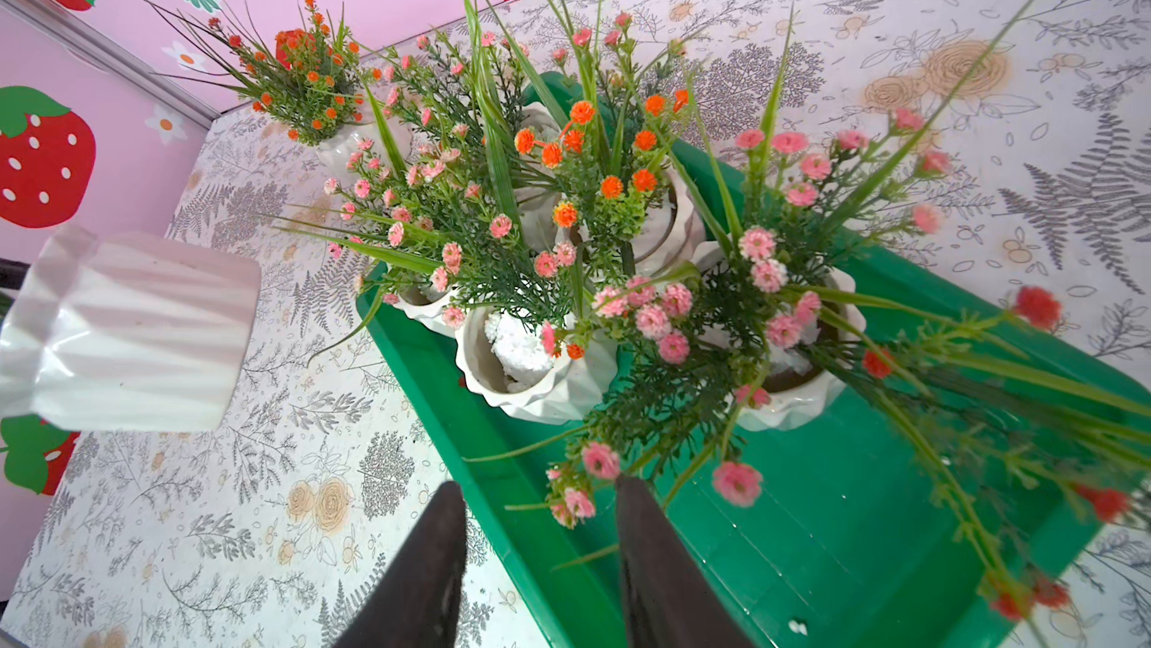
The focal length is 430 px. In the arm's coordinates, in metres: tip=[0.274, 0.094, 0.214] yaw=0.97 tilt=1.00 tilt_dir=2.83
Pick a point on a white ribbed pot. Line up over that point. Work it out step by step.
White ribbed pot: at (572, 387)
Going straight down, the gripper lands at: (674, 505)
Offset right in the picture: about -0.042 m
Offset up in the picture: about 0.057 m
Picture right, in the arm's axes = (cos(yaw), sin(yaw)) = (cos(0.97), sin(0.97)) = (0.565, 0.825)
Picture up, in the arm's axes = (-sin(yaw), cos(yaw)) = (-0.825, 0.565)
Move = offset right * picture right + offset up * picture up = -0.042 * (0.565, 0.825) + 0.057 * (-0.825, 0.565) = (-0.071, -0.002) m
Target = tip + move = (0.274, 0.094) + (-0.071, -0.002) = (0.203, 0.092) m
Length of the move = sqrt((-0.071)^2 + (-0.002)^2) = 0.071 m
Lined up before moving (within 0.02 m)? 0.071 >= 0.02, so no
